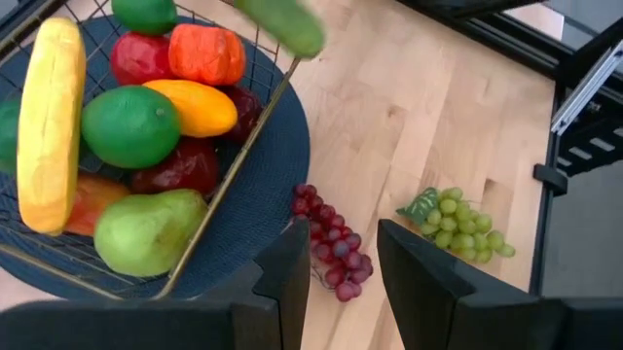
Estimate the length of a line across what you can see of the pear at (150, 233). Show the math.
Actual span: about 6.7 cm
Opposite edges: (146, 195), (155, 275)
Span in the image = sqrt((155 - 146)^2 + (275 - 195)^2) = 81 px
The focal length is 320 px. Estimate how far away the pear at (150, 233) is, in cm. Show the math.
Depth = focal length * actual span / span in the image = 320 * 6.7 / 81 = 26.5 cm
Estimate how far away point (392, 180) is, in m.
0.426
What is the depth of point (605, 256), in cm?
145.0
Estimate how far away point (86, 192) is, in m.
0.289
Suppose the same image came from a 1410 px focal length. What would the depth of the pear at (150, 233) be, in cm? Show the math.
Depth = focal length * actual span / span in the image = 1410 * 6.7 / 81 = 116.6 cm
